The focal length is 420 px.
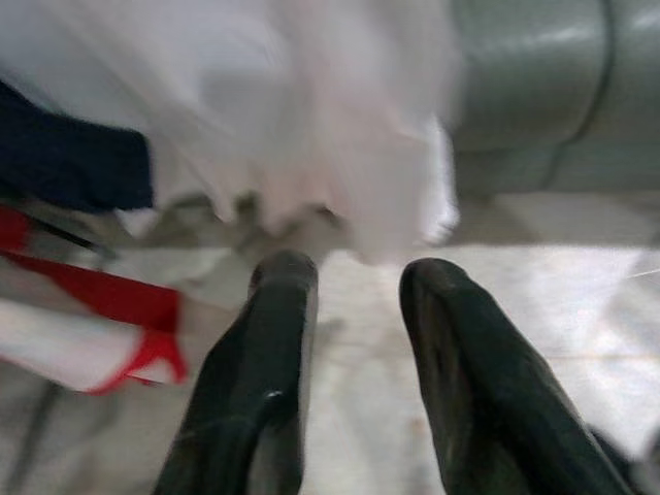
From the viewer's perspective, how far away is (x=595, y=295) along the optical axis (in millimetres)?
758

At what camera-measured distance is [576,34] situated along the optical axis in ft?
1.609

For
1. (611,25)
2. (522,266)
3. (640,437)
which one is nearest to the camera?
(611,25)

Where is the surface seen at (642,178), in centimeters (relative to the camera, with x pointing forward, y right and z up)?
(76.2, 57.0, 12.5)

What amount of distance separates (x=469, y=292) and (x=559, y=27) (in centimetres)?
55.7

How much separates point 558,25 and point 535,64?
0.160 ft

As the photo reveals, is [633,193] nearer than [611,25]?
No

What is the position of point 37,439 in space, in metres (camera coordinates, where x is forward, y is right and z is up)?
(0.845, -0.602, -0.393)

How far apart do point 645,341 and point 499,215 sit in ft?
1.089

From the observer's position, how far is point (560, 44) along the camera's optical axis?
1.625ft

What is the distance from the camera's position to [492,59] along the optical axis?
51.5cm

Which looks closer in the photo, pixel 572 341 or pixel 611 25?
pixel 611 25

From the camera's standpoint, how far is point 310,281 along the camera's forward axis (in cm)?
9.0

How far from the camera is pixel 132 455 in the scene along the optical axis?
799 millimetres

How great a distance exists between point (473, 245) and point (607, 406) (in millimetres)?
349

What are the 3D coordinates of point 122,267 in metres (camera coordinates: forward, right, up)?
(0.972, -0.494, -0.048)

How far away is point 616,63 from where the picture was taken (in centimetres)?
49.5

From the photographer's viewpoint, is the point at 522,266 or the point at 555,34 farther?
the point at 522,266

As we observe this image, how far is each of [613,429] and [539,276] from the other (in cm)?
27.5

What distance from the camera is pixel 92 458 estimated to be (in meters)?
0.811

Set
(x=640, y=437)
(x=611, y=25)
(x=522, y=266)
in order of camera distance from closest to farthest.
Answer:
1. (x=611, y=25)
2. (x=640, y=437)
3. (x=522, y=266)

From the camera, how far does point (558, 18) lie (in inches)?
19.62

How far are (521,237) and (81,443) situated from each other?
3.179 ft
